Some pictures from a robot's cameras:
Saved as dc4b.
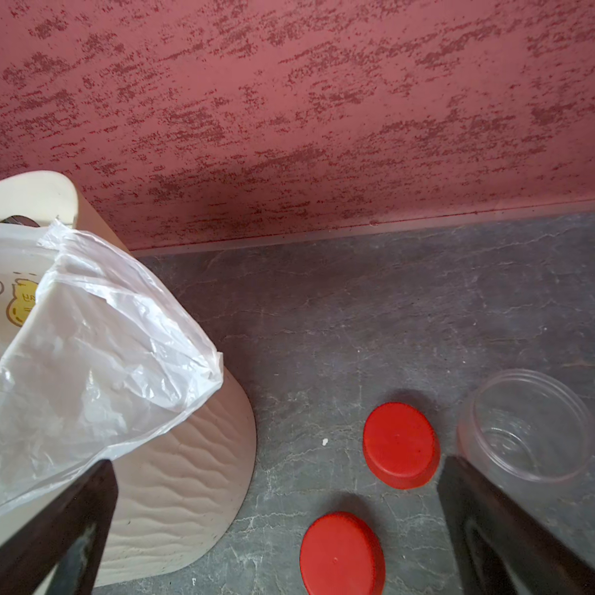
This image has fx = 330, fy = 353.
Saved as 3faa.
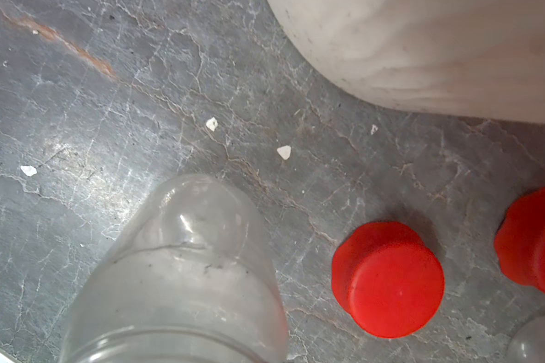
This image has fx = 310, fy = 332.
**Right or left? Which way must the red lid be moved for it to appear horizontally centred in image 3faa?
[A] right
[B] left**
B

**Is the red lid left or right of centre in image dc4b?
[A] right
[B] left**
A

